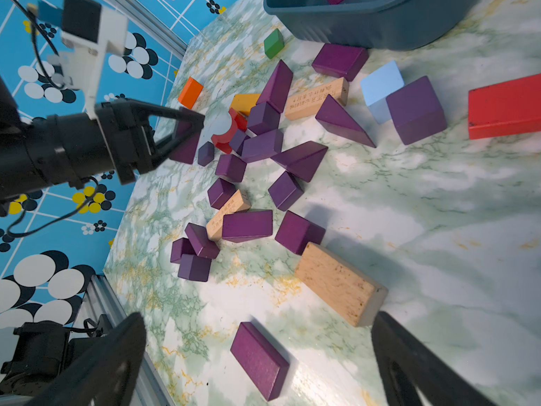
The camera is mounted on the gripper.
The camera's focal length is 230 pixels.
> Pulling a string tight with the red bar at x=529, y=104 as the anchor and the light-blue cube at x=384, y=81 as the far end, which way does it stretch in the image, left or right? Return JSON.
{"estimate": "left"}
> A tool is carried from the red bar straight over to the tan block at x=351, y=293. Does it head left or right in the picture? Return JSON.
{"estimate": "left"}
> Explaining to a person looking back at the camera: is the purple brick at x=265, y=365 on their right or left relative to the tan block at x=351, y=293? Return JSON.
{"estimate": "right"}
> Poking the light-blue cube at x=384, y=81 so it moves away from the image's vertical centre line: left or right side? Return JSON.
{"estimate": "left"}
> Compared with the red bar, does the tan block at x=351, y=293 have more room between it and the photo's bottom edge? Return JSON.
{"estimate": "no"}
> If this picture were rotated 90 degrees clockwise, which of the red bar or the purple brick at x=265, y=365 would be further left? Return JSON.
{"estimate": "the purple brick"}
